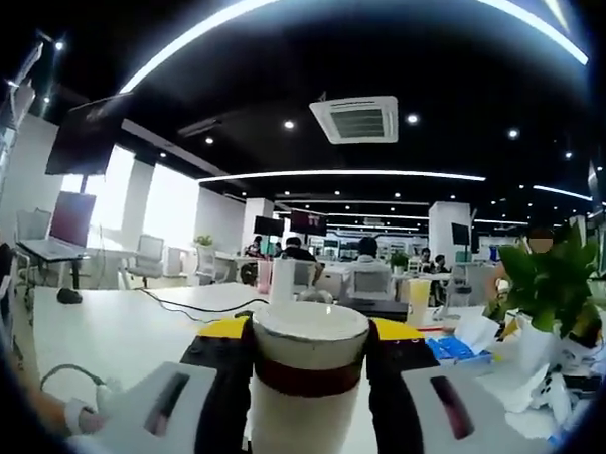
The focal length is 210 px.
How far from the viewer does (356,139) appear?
9.140 feet

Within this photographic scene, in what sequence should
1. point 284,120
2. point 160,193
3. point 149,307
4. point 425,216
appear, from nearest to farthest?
point 149,307 < point 284,120 < point 160,193 < point 425,216

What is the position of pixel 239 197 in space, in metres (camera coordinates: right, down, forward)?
(-2.044, -0.932, 6.548)

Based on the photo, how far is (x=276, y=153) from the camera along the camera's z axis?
4.148 m

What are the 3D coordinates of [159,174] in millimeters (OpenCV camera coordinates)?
(-3460, -1248, 4156)

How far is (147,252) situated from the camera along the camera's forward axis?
2.487m

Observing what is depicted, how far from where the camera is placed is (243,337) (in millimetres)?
83

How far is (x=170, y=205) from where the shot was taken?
4.516m

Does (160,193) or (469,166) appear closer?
(469,166)

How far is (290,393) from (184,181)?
5.964 metres

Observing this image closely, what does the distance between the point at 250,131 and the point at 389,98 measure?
2448mm

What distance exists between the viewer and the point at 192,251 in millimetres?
3927

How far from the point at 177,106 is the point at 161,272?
260.4 cm

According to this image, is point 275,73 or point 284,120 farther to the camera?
point 284,120

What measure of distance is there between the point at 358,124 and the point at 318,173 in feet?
6.821

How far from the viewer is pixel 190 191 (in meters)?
5.179

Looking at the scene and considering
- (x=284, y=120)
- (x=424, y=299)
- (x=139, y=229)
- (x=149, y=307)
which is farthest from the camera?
(x=139, y=229)

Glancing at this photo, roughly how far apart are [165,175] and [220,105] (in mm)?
2770

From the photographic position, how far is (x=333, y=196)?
5.724 metres

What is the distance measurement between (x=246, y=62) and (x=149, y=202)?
148.08 inches

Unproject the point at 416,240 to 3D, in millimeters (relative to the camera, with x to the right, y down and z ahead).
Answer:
(3127, 367, 5285)

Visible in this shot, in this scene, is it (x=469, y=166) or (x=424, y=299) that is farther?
(x=469, y=166)

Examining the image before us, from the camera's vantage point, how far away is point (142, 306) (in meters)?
0.512
